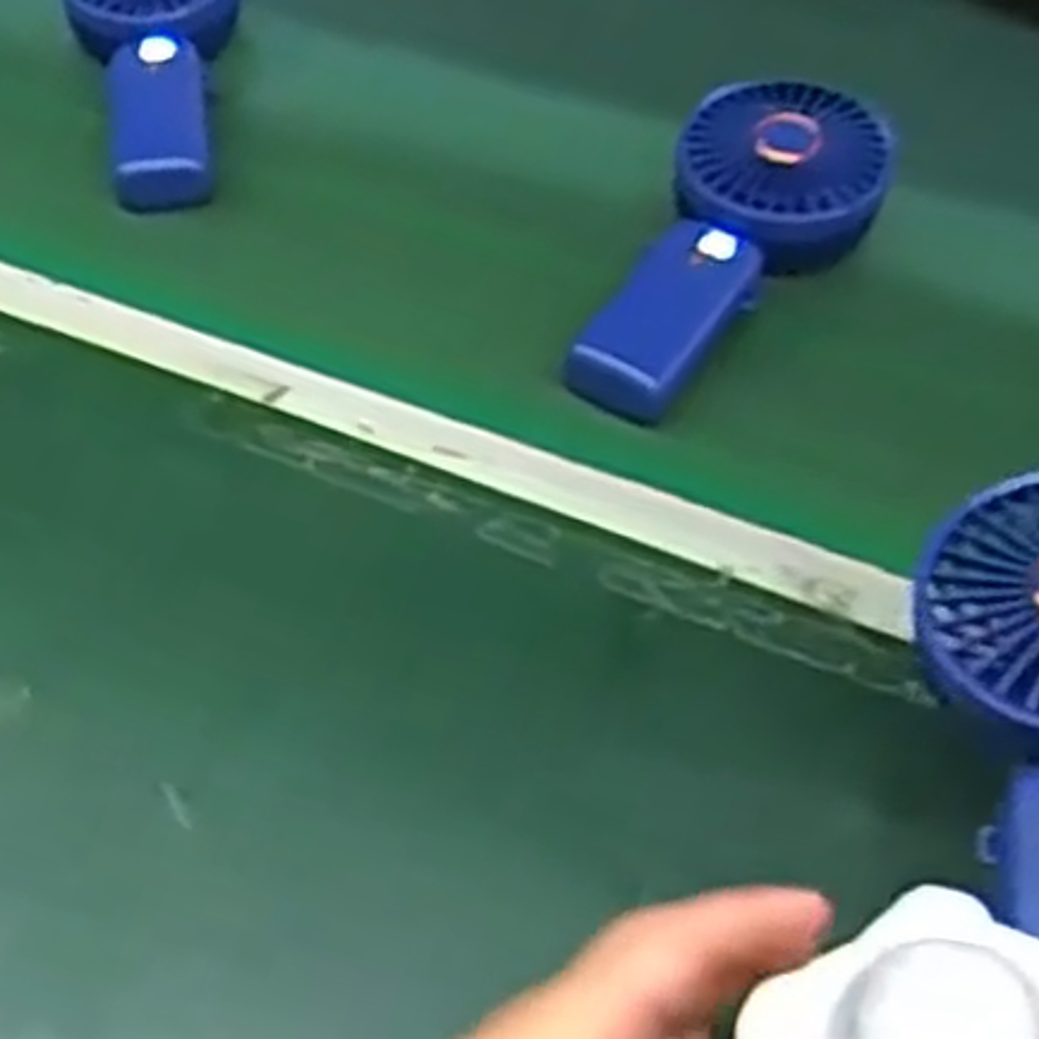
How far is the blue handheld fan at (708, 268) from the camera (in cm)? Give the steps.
Endpoints: (823, 86), (649, 425)
Physical span ≈ 15.2 cm
Apparent span = √((823 − 649)² + (425 − 86)²) = 381 px
Focal length ≈ 1570 px
Depth = focal length × physical span / apparent span = 1570 × 15.2 / 381 = 62.6 cm
